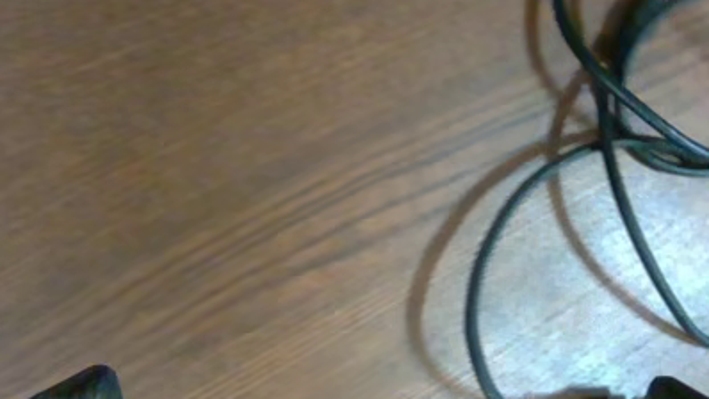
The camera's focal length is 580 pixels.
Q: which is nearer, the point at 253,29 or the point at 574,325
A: The point at 253,29.
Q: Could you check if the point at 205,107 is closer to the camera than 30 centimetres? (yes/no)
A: Yes
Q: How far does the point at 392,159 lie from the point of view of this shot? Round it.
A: 23 centimetres or so.
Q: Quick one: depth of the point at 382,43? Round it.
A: I'd say 23 centimetres.
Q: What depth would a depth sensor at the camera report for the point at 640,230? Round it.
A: It's roughly 25 centimetres from the lens.
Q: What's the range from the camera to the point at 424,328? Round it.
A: Around 24 centimetres.
